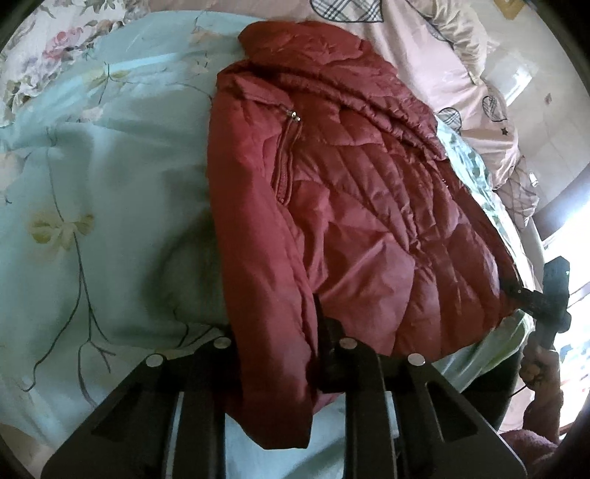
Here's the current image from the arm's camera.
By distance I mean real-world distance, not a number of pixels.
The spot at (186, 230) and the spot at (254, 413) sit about 12 cm from each other.
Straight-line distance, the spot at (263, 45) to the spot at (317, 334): 37 cm.
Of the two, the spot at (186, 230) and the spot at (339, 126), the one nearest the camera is the spot at (186, 230).
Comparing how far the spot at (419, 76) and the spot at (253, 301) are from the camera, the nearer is the spot at (253, 301).
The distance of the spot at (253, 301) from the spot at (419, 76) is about 79 cm.
